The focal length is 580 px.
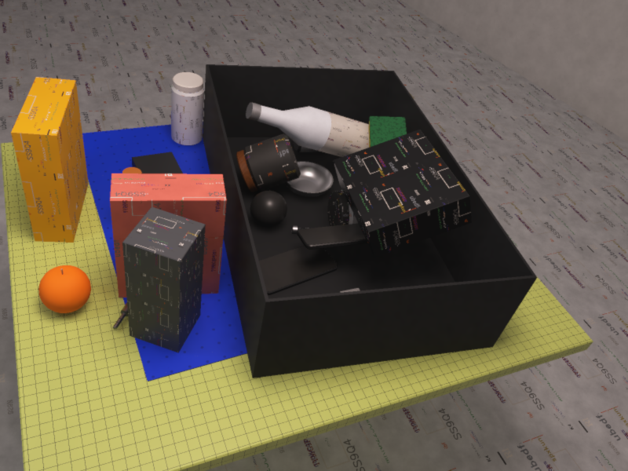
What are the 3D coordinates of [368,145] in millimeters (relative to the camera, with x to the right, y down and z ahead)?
(107, -176, 1124)

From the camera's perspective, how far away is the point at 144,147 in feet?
3.840

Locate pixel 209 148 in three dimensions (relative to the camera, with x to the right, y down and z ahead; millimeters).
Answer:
(-204, -170, 1127)

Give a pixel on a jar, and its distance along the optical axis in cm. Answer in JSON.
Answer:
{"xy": [187, 108], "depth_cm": 113.3}

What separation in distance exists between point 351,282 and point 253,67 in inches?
18.86

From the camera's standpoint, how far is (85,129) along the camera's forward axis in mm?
2175

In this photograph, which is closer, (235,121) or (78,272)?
(78,272)

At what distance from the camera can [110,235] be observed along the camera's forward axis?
3.210 feet

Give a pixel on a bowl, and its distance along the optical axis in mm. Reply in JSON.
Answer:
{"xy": [311, 180], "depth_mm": 1175}

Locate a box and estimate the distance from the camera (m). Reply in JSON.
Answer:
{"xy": [52, 158], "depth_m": 0.838}

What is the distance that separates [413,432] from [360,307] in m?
0.846

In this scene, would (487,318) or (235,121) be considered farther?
(235,121)

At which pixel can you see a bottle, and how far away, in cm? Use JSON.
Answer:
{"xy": [315, 128], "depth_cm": 106.3}

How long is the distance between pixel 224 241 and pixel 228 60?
1956 millimetres

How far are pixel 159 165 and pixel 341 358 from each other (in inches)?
20.62

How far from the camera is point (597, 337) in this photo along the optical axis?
6.044 ft

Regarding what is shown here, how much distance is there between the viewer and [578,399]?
5.407ft

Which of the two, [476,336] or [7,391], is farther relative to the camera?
[7,391]

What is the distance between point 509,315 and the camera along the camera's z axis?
884 mm

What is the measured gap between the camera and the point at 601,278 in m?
2.057

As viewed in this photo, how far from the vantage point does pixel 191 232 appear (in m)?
0.743
